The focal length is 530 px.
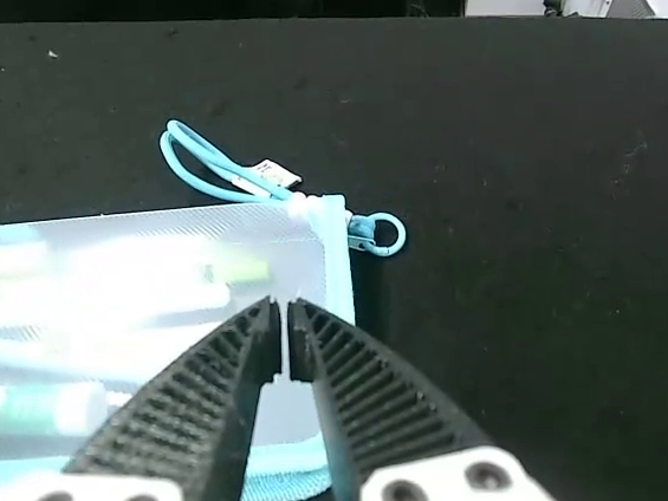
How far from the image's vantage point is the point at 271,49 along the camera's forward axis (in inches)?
14.96

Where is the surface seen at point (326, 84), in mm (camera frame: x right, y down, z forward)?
(-5, -110, 351)

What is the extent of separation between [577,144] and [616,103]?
5.0cm

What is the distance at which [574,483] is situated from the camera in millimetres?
194

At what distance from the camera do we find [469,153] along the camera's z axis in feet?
0.99

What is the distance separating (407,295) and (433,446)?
15.8 cm

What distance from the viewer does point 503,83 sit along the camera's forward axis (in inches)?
13.47

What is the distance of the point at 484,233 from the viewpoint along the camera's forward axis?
266 mm

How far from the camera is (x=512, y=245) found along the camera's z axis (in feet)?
0.85

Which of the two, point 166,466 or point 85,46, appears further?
point 85,46

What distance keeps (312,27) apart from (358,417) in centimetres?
35.7

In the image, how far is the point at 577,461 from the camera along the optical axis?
0.20 meters

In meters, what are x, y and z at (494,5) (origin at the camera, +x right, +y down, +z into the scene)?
(0.399, -0.609, 1.314)

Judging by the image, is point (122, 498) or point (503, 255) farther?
point (503, 255)

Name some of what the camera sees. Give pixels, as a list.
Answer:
- zipper pull ring [382, 235]

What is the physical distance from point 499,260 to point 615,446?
0.297 ft

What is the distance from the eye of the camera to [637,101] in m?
0.33

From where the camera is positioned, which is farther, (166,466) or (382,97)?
(382,97)
